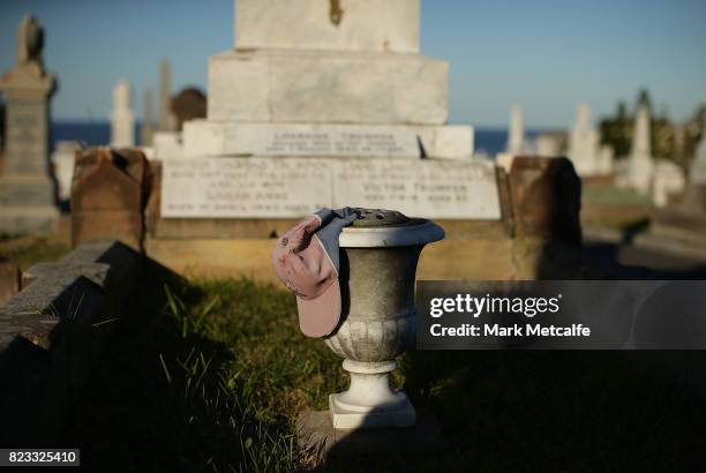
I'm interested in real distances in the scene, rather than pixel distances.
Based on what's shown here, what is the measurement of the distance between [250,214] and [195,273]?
0.63 meters

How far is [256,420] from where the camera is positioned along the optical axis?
3.54 m

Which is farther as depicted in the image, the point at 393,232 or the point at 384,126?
the point at 384,126

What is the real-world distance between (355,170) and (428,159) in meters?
0.66

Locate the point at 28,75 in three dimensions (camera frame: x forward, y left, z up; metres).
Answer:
(13.30, 5.54, 2.75)

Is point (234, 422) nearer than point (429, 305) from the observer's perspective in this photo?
Yes

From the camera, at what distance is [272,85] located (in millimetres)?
6539

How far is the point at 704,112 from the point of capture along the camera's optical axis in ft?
52.1

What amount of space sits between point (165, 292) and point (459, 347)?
2227 millimetres

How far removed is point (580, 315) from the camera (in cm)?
474

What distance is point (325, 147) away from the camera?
644 centimetres

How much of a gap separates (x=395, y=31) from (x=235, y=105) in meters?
1.57

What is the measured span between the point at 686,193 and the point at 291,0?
32.3 feet

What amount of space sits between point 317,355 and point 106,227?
97.4 inches

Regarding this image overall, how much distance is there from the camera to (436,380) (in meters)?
4.14

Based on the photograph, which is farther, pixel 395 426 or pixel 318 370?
pixel 318 370

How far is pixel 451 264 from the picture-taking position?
243 inches

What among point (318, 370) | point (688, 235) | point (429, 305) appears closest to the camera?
point (318, 370)

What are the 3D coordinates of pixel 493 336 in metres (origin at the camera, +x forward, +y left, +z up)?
(4.98, -0.90, -0.64)

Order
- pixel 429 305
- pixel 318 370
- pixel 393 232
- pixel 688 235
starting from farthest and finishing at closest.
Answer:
1. pixel 688 235
2. pixel 429 305
3. pixel 318 370
4. pixel 393 232

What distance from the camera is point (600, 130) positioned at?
148 feet

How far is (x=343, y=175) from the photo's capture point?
6.16 metres

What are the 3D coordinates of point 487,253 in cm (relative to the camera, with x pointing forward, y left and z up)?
(620, -107, -13)
